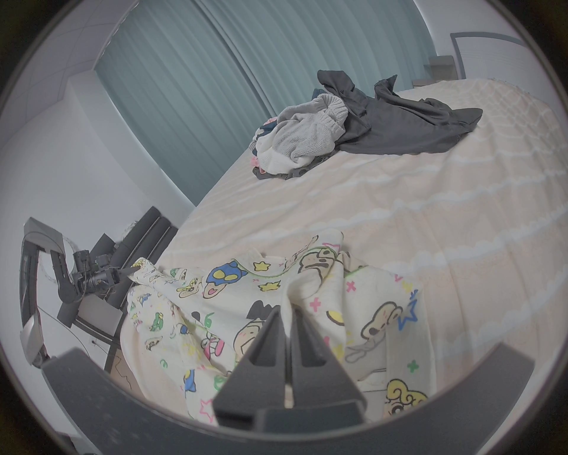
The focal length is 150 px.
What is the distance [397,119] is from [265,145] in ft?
1.036

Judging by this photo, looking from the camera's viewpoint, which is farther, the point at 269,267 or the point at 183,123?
the point at 183,123

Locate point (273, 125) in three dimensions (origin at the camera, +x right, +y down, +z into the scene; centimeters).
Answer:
(-3.2, -31.6, 42.1)

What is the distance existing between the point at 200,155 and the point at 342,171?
1.856 m

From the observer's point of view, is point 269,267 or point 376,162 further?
point 376,162

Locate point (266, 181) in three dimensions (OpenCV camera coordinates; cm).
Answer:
(-4.8, -13.0, 42.3)

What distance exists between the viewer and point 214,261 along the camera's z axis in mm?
265

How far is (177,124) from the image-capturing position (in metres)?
1.288

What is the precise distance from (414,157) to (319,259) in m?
0.276

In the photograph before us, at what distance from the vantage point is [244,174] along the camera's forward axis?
610 millimetres

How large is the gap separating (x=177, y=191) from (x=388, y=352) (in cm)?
245.9

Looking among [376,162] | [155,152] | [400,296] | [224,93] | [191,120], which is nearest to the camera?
[400,296]

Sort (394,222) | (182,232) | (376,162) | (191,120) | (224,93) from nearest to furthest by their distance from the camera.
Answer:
(394,222)
(376,162)
(182,232)
(224,93)
(191,120)

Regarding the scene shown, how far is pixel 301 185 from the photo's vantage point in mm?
311

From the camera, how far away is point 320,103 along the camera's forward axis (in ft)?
1.023

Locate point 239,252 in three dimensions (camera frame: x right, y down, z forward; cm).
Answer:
(-7.4, 4.1, 24.9)

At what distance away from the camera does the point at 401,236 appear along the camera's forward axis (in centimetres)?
13.8

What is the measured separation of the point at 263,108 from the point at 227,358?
161.9 cm

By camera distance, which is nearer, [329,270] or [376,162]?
[329,270]

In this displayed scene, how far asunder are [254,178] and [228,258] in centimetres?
33.6

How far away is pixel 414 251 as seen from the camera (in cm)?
12.1

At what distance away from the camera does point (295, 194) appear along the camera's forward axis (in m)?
0.297

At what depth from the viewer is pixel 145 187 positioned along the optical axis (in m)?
1.458
